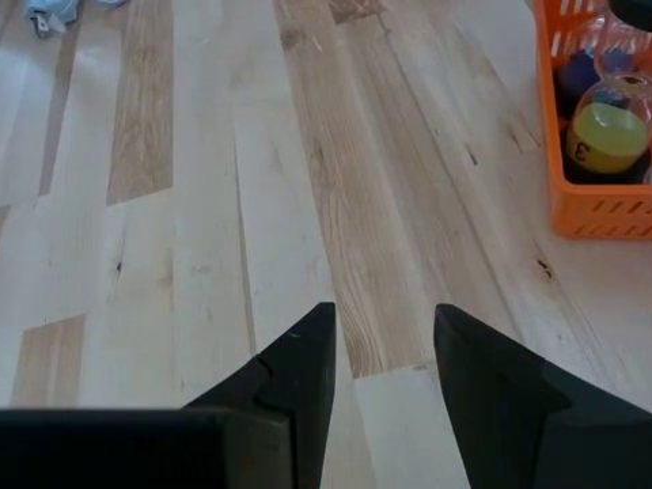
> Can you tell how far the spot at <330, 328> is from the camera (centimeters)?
9.1 centimeters
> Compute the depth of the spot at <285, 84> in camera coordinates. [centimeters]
31.4 centimeters
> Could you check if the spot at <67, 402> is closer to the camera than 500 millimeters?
Yes
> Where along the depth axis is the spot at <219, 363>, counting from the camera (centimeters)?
21.9 centimeters
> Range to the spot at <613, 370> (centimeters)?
18.0 centimeters
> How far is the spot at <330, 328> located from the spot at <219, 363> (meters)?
0.145 meters
